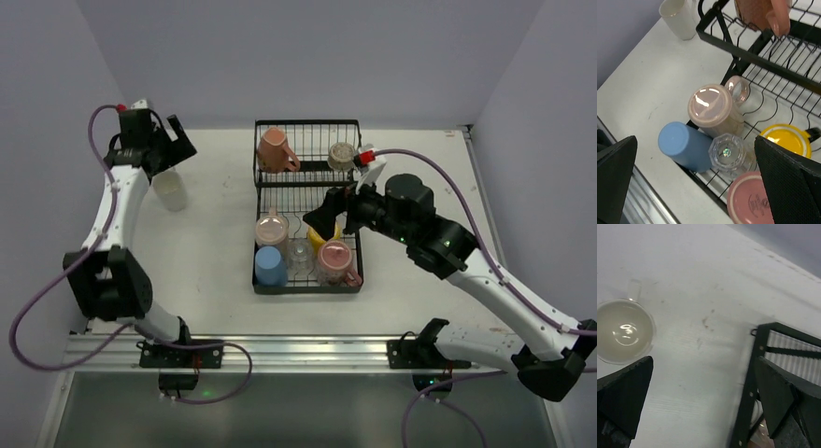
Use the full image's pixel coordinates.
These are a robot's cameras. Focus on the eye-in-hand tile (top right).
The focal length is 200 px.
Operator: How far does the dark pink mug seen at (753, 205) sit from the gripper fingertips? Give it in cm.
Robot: Around 18.5 centimeters
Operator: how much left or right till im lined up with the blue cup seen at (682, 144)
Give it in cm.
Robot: Left by 2.2 centimeters
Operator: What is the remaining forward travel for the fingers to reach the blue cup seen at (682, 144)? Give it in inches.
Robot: Around 3.3 inches
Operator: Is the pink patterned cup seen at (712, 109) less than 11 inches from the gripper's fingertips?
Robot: Yep
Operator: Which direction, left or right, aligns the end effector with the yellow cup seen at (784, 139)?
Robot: Right
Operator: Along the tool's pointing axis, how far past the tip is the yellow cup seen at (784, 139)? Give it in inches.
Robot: Around 3.4 inches
